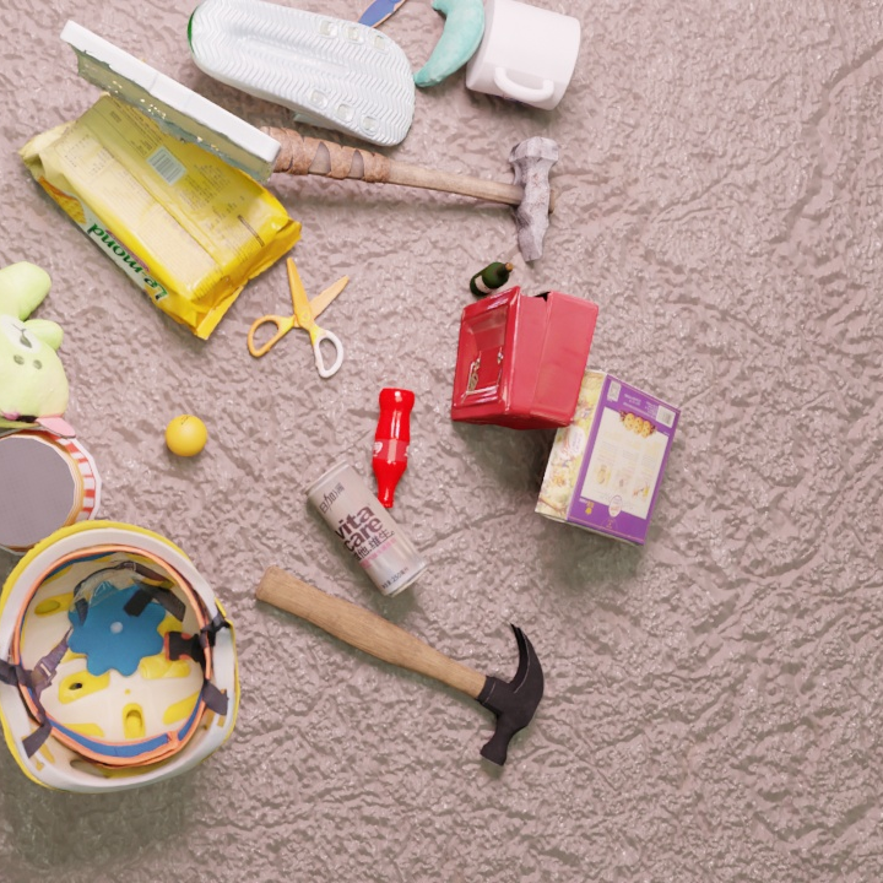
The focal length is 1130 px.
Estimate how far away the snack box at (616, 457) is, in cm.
110.5
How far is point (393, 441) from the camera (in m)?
1.109
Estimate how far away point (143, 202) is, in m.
1.041
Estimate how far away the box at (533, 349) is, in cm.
109.6
